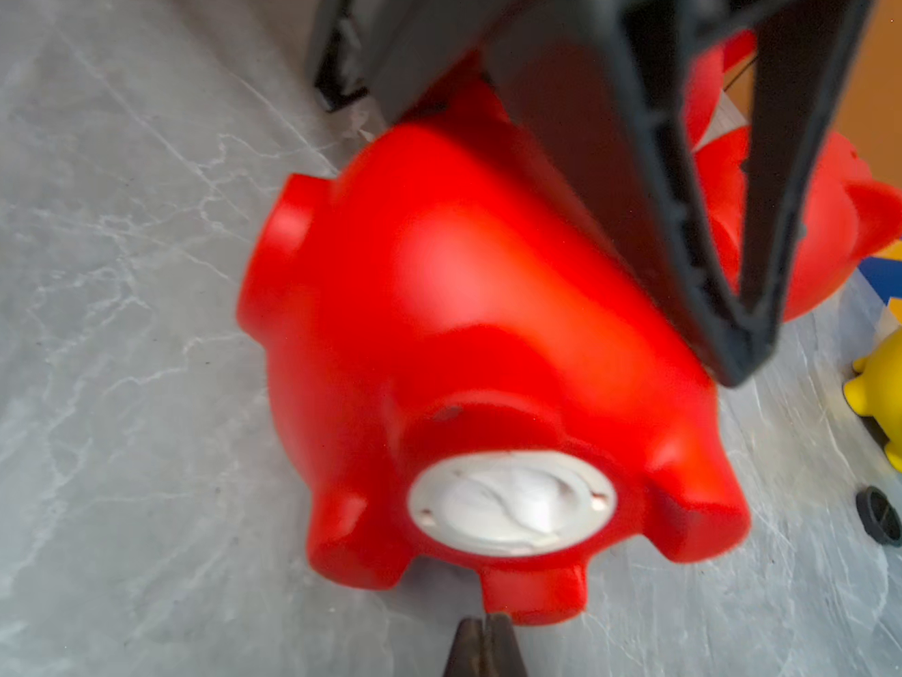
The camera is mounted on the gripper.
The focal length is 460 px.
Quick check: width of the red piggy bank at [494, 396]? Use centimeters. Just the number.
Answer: 7.9
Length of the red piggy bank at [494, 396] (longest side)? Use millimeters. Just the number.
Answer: 111
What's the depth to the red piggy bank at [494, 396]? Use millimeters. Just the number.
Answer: 75
